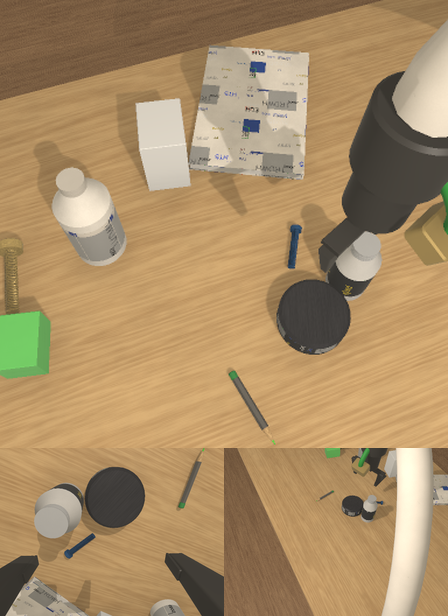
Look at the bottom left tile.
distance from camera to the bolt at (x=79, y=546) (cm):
25.9
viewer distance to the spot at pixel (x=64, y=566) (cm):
28.5
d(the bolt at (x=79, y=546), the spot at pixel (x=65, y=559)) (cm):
4.4
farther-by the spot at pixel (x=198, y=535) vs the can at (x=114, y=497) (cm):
8.4
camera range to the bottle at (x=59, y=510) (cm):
13.4
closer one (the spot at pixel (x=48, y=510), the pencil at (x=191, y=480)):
spot at pixel (x=48, y=510)
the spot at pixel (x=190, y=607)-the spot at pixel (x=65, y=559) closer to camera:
spot at pixel (x=65, y=559)
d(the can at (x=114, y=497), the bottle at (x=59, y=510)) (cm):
9.7
